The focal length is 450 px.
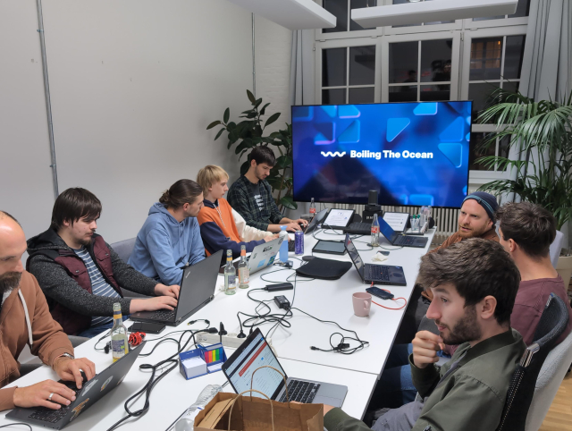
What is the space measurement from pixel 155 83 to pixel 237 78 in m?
1.53

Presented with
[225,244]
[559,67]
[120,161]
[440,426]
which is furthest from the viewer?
[559,67]

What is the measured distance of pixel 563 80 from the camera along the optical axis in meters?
4.57

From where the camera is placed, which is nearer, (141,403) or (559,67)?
(141,403)

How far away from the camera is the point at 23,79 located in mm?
3000

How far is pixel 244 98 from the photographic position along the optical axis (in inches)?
223

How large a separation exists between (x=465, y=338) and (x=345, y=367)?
539 millimetres

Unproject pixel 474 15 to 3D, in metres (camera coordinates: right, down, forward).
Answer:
(1.51, -1.61, 3.63)

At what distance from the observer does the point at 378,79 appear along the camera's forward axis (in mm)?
5480

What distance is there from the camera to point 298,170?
459cm

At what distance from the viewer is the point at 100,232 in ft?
12.0

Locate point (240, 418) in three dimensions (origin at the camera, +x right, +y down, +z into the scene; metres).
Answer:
(-0.12, 0.52, 1.16)

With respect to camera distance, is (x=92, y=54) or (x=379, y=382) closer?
(x=379, y=382)

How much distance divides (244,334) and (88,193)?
110 centimetres

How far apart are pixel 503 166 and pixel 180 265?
3779 millimetres

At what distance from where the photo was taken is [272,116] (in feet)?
17.4

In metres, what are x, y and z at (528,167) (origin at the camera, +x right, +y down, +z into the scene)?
(2.53, -0.50, 4.71)

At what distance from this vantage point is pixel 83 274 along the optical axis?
2.25 m

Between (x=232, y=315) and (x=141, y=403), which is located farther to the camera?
(x=232, y=315)

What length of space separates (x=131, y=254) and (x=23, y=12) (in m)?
1.75

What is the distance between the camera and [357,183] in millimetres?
4438

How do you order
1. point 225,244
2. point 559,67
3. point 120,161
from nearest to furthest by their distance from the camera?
point 225,244
point 120,161
point 559,67

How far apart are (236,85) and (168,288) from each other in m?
3.74
